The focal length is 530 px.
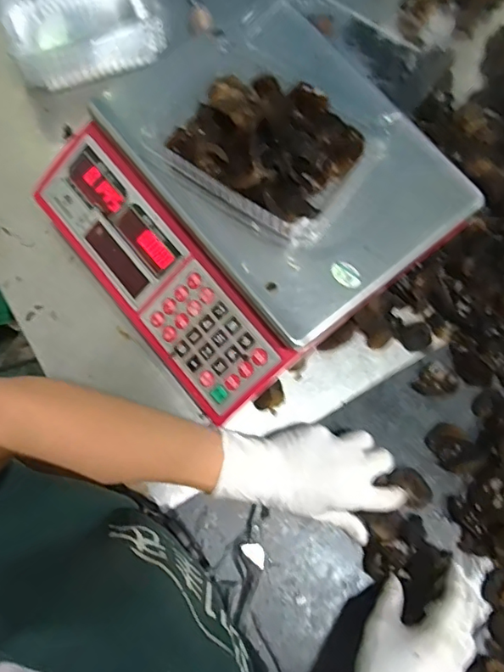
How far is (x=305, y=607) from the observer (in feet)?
1.539

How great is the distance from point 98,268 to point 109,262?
0.016 metres

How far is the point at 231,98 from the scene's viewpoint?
454mm

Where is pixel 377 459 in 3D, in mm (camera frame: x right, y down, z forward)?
(109, 108, 467)

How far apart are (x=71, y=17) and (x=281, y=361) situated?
48.0 cm

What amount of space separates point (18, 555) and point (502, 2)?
76.6 cm

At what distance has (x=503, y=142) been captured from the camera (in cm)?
57.9

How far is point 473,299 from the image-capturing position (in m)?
0.534

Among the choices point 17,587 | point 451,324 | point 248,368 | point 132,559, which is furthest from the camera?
point 451,324

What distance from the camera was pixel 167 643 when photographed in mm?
256

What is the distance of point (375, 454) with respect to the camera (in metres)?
0.469

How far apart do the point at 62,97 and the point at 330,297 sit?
38.4cm

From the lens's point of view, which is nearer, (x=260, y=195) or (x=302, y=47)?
(x=260, y=195)

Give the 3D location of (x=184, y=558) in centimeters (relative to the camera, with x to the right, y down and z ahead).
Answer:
(-4.7, 15.5, 37.3)

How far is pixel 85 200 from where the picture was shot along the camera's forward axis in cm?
50.9

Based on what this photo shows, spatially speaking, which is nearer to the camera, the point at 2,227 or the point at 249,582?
the point at 249,582

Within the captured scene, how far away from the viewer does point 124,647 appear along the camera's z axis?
225mm

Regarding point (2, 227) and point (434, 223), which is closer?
point (434, 223)

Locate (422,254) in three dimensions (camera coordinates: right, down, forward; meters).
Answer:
(0.145, -0.070, 0.457)

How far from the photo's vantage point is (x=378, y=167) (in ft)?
1.562

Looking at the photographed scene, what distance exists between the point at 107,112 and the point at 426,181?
0.959ft

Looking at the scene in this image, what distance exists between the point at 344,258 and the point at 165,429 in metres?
0.203

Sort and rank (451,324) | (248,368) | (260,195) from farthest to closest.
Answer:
(451,324)
(248,368)
(260,195)
